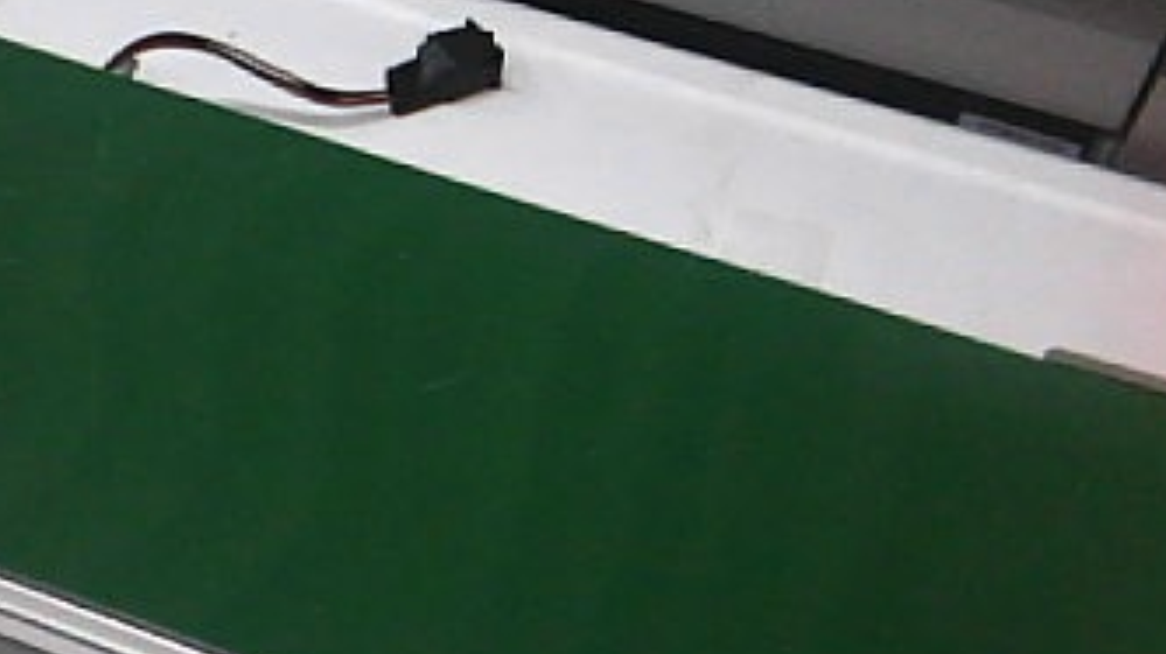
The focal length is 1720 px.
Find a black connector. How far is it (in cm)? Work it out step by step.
Pixel: (460, 61)
Opposite edges: (386, 87), (499, 49)
Apparent size = sqrt((499 - 386)^2 + (87 - 49)^2) = 119 px
Real size ≈ 4.0 cm
Distance from the camera = focal length * real size / apparent size = 1720 * 4.0 / 119 = 57.8 cm
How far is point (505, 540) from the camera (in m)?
0.353
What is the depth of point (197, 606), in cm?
33.7
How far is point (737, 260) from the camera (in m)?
0.511
